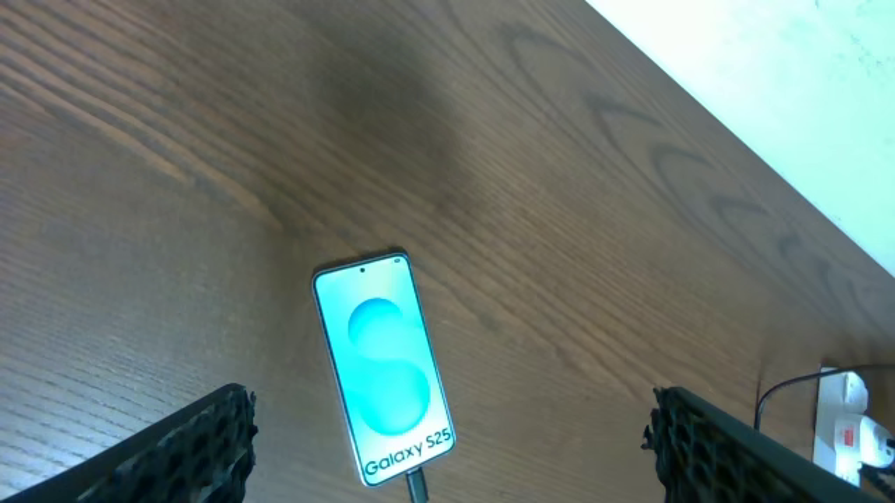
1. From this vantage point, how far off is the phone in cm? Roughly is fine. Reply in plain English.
About 31 cm.
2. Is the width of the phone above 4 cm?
Yep
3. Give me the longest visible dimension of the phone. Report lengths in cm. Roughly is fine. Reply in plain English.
Around 15 cm long.
